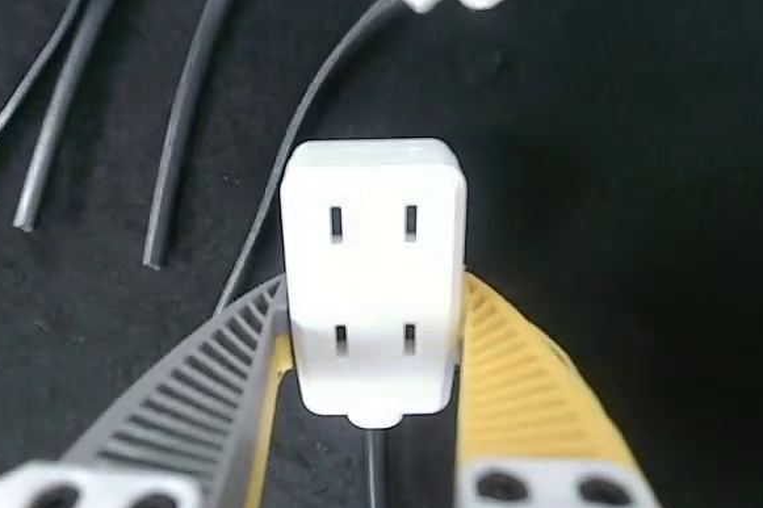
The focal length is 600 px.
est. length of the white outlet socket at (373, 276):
5.7 centimetres
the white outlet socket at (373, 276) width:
3.2 centimetres
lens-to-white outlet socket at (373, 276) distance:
10.8 centimetres
